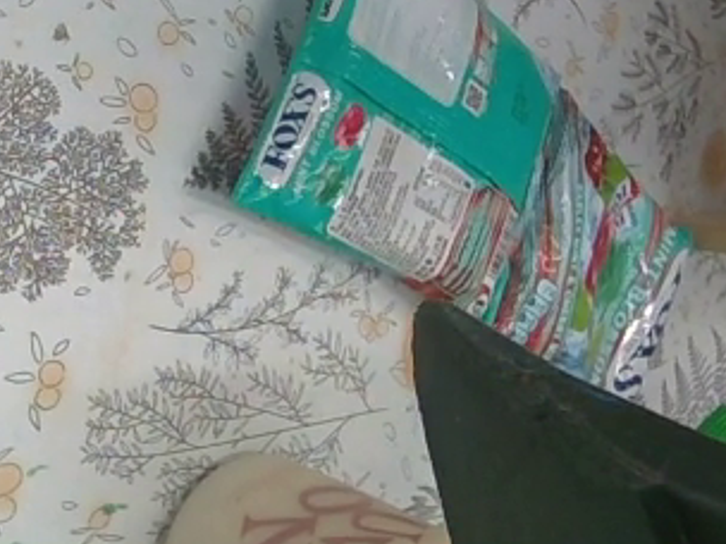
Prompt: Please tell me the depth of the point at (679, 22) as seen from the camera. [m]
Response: Approximately 0.564 meters.

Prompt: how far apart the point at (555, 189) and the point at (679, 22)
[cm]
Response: Roughly 17.9 centimeters.

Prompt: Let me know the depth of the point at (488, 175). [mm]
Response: It's roughly 400 millimeters from the lens.

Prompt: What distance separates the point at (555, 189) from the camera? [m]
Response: That's 0.451 meters.

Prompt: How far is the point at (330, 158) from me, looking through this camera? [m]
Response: I'd estimate 0.346 meters.

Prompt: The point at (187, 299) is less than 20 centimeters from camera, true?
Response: No.

